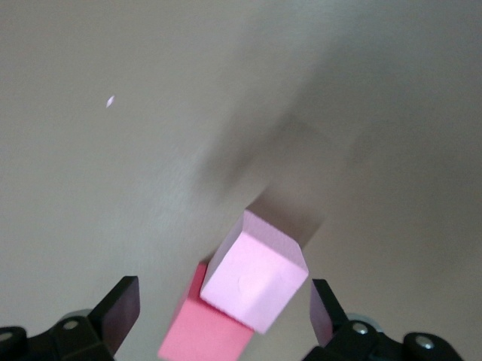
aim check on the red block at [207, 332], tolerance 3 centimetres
No.

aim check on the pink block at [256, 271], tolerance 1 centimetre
No.

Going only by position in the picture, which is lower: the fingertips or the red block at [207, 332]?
The red block at [207, 332].

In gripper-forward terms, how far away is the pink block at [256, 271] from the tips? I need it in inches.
2.1

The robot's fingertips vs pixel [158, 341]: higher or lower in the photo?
Higher.

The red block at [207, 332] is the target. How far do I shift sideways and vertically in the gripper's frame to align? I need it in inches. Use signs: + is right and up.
[-0.7, -2.4]

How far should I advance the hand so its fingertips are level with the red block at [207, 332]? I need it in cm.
6.0

